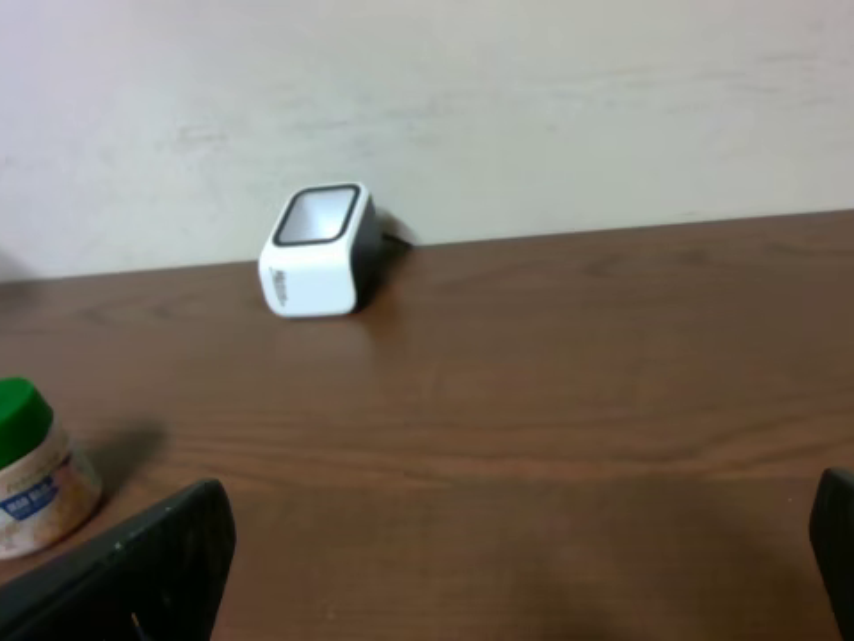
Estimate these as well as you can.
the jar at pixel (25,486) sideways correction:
10.2 in left.
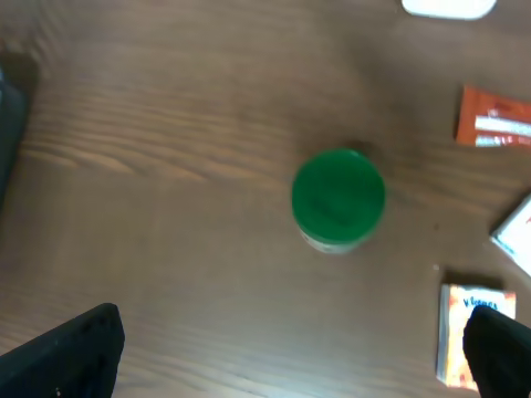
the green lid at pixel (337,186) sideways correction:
1.3 in right.
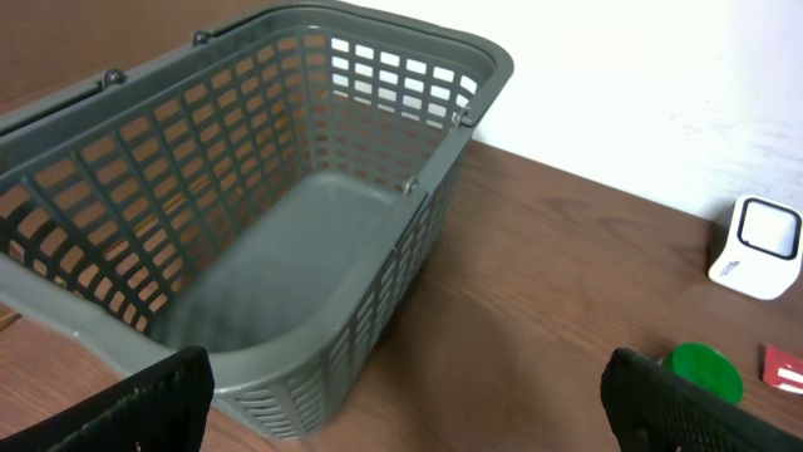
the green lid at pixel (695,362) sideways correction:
11.5 in right.
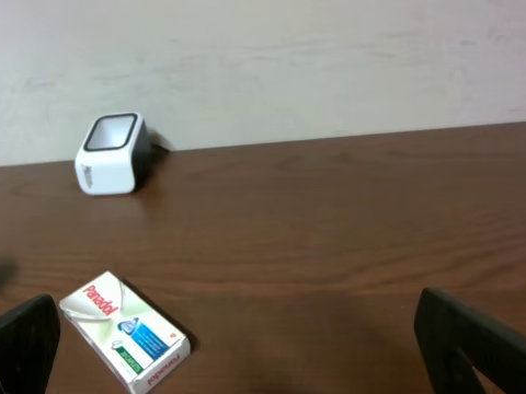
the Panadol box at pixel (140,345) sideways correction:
2.6 in left.
